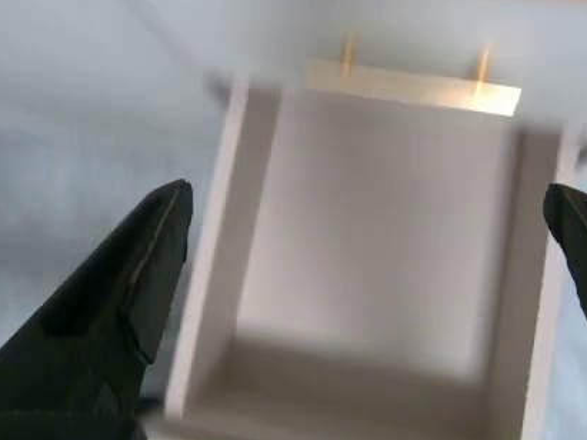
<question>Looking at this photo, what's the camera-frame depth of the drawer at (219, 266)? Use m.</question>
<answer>I'd say 0.470 m.</answer>
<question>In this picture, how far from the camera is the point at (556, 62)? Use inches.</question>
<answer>Its depth is about 11.4 in.</answer>
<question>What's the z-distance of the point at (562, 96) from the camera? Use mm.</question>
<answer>The camera is 336 mm from the point at (562, 96).</answer>
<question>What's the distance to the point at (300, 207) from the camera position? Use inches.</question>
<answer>That's 22.8 in.</answer>
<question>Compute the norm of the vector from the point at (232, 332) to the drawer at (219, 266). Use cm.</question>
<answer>Roughly 13.2 cm.</answer>
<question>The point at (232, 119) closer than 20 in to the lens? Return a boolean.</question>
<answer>True</answer>
